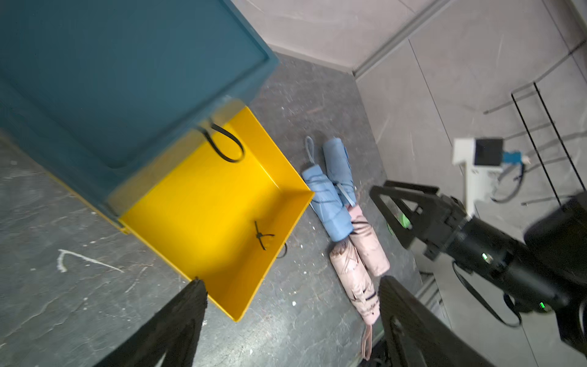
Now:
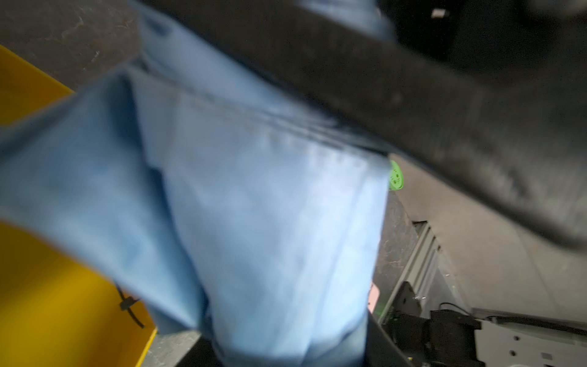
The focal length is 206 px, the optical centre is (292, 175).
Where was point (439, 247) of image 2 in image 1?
[441, 300]
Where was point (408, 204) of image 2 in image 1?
[417, 253]
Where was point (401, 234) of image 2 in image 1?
[408, 274]
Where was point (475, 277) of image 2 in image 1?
[471, 337]
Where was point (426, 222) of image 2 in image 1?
[431, 275]
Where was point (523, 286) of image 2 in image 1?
[515, 355]
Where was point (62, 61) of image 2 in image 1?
hidden
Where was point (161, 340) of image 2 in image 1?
hidden
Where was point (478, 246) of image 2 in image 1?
[476, 306]
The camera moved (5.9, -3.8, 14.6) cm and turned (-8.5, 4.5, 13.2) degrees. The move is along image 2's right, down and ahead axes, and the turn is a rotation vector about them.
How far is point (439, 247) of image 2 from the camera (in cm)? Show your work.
Same point in image 1: (441, 300)
Lens distortion: small, but non-square pixels can throw off triangulation
Depth: about 62.3 cm
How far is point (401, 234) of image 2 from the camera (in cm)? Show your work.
Same point in image 1: (408, 274)
Lens distortion: small, but non-square pixels can throw off triangulation
Depth: about 53.0 cm
